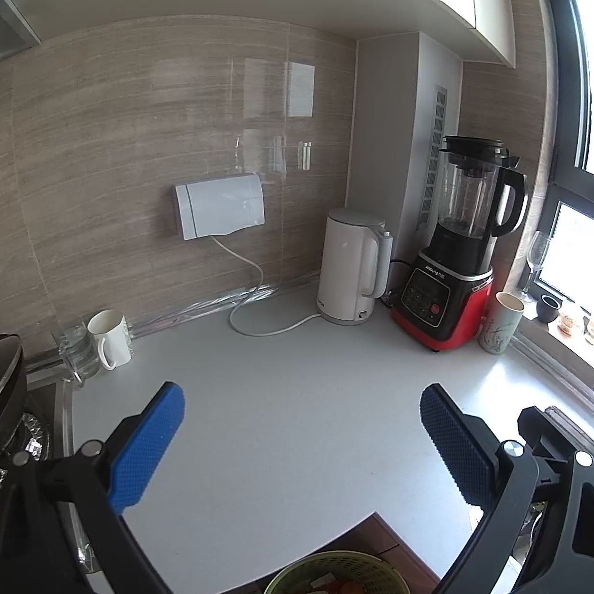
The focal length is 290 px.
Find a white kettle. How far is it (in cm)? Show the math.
Location: (351, 265)
Edge pixels: (347, 325), (362, 212)
Apparent span = sqrt((362 - 347)**2 + (325 - 212)**2) = 114 px
Actual span ~ 26.4 cm
Distance = focal length * actual span / apparent span = 290 * 26.4 / 114 = 67.2 cm
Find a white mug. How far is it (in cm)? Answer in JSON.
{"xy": [110, 339], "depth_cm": 49.4}
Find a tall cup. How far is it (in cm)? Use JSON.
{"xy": [502, 323], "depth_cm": 57.1}
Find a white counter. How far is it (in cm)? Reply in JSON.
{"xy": [298, 379], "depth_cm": 55.2}
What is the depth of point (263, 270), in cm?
75.4
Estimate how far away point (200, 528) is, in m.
0.302
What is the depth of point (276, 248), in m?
0.740
